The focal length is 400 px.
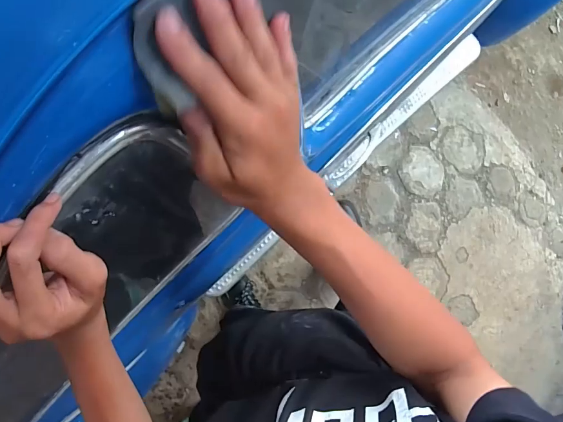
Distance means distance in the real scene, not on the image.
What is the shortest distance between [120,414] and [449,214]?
1372mm

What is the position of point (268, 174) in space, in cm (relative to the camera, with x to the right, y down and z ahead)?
(-0.8, -2.3, 25.3)

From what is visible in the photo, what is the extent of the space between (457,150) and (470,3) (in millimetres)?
892

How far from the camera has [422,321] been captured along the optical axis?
0.302 meters

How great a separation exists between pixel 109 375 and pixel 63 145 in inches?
7.15

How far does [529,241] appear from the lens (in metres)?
1.420

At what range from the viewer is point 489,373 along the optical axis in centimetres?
28.4

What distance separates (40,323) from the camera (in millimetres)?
182

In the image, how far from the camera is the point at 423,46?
0.568 metres

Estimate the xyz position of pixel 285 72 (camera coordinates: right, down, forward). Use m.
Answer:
(0.002, -0.089, 0.243)

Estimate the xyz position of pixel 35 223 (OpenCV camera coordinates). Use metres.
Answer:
(-0.129, 0.000, 0.179)

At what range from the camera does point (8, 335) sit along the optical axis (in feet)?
0.583

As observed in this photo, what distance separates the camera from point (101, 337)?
0.261 m

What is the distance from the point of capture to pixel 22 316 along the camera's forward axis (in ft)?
0.579

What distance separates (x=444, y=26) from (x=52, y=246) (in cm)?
64.0

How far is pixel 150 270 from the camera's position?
442 mm
